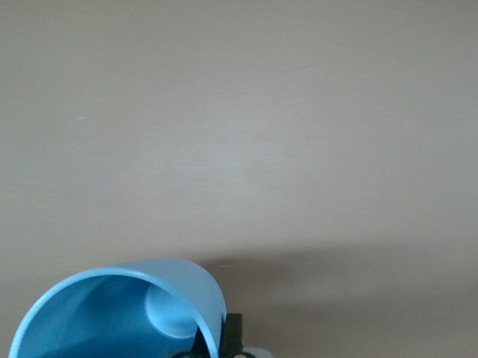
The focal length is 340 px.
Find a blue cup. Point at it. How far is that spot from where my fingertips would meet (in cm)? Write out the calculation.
Where the fingertips would meet: pixel (220, 333), depth ~ 16.4 cm
Blue cup: pixel (139, 311), depth ~ 19.7 cm
Forward = object depth - fingertip depth = 19.7 - 16.4 = 3.3 cm
Right of the fingertips ~ -4.9 cm
Down from the fingertips ~ 0.0 cm
Total distance = sqrt(forward**2 + right**2 + down**2) = sqrt(3.3**2 + (-4.9)**2 + 0.0**2) = 5.9 cm
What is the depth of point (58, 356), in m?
0.14
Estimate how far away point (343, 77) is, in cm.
28.5
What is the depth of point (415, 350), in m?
0.29
